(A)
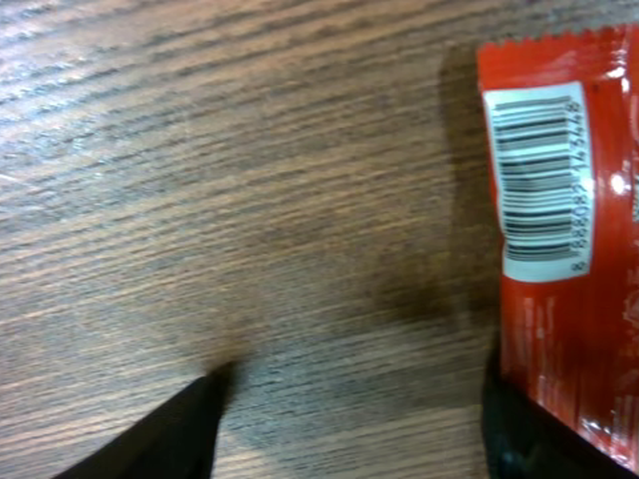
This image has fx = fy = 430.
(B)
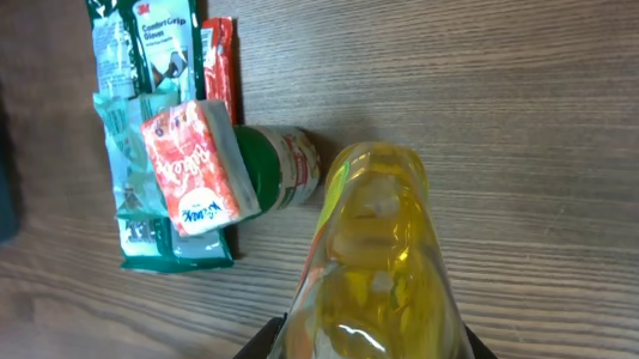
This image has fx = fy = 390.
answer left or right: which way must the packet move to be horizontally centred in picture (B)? Right.
